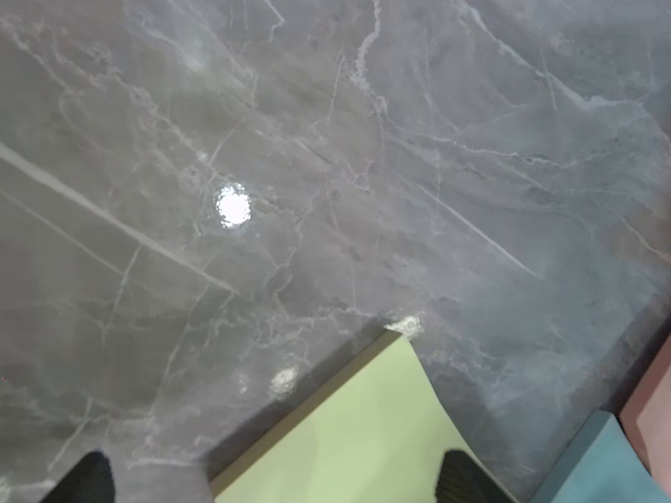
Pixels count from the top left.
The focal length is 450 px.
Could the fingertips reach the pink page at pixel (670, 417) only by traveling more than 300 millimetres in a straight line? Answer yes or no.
no
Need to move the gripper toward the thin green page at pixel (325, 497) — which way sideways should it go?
right
